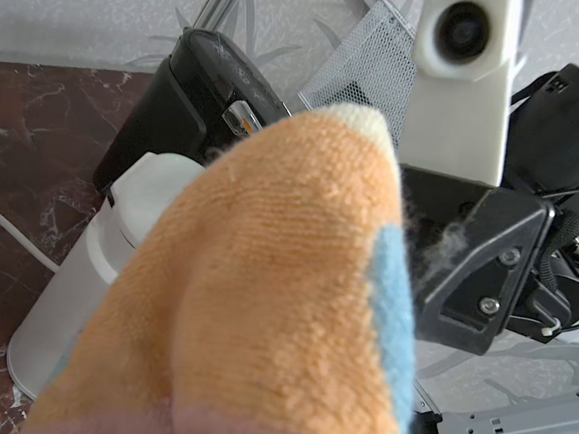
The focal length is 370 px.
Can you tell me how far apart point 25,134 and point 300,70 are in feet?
1.663

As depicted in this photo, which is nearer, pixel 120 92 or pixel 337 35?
pixel 120 92

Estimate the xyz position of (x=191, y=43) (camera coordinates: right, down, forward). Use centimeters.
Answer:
(-10.8, -17.2, 41.0)

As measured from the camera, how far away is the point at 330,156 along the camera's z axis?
0.076 metres

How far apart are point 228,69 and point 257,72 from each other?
65mm

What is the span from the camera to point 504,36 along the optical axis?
152 mm

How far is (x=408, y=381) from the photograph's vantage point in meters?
0.062

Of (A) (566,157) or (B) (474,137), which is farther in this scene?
(A) (566,157)

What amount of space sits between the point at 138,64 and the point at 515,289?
0.775m

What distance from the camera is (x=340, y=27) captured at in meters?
0.730

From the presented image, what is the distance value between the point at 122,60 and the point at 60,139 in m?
0.303

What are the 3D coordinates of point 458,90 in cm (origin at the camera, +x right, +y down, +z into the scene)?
(7.3, -5.1, 17.6)

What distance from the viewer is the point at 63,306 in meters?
0.254

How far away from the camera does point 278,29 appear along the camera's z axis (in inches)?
30.62

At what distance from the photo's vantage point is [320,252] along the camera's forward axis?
6.7 centimetres

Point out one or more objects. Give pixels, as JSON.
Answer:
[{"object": "cloth", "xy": [273, 327]}]

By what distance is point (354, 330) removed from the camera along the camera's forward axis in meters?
0.061

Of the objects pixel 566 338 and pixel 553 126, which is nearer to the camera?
pixel 553 126
